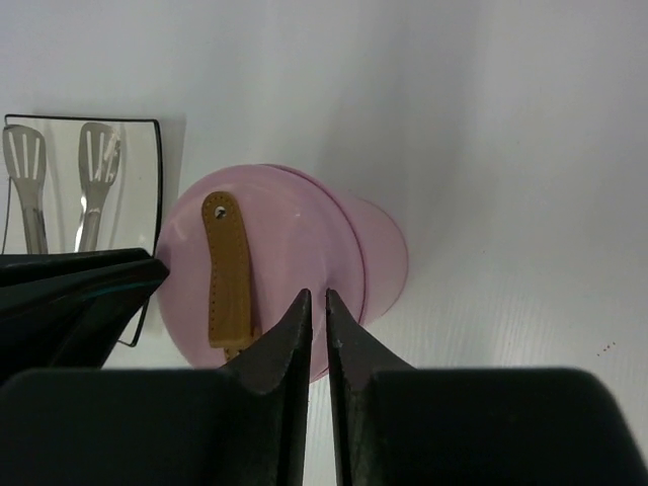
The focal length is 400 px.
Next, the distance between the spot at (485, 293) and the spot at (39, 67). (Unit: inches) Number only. 20.5
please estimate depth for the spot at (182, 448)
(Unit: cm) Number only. 3.0
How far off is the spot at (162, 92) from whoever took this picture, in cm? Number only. 38.6
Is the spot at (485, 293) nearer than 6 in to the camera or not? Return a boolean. False
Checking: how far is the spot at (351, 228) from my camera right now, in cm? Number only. 16.5
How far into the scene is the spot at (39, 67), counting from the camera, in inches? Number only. 17.4
